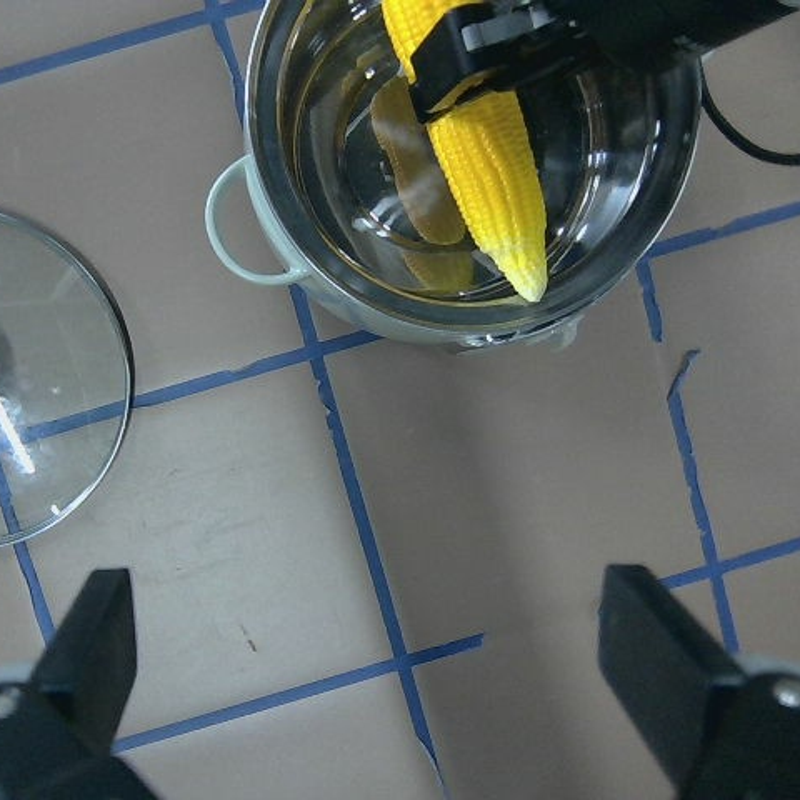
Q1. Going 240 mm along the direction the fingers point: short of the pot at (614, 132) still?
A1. yes

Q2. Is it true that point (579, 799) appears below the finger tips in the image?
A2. yes

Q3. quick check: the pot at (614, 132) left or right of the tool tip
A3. right

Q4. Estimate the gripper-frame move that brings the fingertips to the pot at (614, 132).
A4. right: 159 mm, up: 129 mm and forward: 334 mm

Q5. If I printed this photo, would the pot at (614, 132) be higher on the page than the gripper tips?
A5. yes

